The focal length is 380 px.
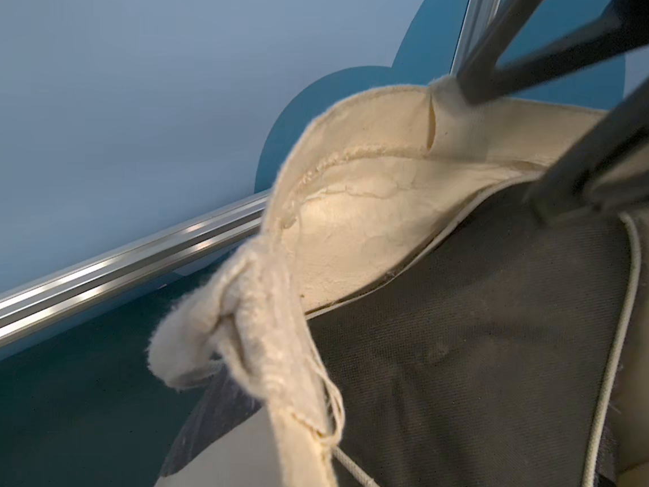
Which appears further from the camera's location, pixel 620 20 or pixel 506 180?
pixel 506 180

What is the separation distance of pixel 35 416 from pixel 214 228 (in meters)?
0.238

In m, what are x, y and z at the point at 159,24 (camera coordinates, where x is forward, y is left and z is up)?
(0.362, 0.145, 0.178)

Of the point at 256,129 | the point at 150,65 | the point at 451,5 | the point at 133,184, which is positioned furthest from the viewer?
the point at 451,5

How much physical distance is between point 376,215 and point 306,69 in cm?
37.6

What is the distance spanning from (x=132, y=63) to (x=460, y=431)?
1.248 ft

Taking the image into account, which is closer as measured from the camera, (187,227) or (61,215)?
(61,215)

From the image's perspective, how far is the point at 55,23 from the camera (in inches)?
12.44

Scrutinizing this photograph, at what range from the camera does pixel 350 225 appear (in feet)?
0.500

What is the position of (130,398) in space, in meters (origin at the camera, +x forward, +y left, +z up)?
(0.348, 0.182, -0.137)

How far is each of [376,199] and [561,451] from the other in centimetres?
13.7

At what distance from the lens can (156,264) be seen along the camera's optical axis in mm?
423

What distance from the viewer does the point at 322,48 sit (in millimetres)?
484

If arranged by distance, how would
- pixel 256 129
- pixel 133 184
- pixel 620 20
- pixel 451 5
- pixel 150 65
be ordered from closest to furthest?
pixel 620 20 < pixel 150 65 < pixel 133 184 < pixel 256 129 < pixel 451 5

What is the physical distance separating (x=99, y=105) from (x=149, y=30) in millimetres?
76

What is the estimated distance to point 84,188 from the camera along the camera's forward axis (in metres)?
0.382

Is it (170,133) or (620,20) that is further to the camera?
(170,133)

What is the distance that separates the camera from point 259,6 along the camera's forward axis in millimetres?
414

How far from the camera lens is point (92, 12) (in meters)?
0.329

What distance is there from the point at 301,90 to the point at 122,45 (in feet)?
0.665

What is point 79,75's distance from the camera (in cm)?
34.1

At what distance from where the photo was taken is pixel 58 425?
1.068ft

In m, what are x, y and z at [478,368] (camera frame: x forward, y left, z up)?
(0.170, -0.072, -0.055)
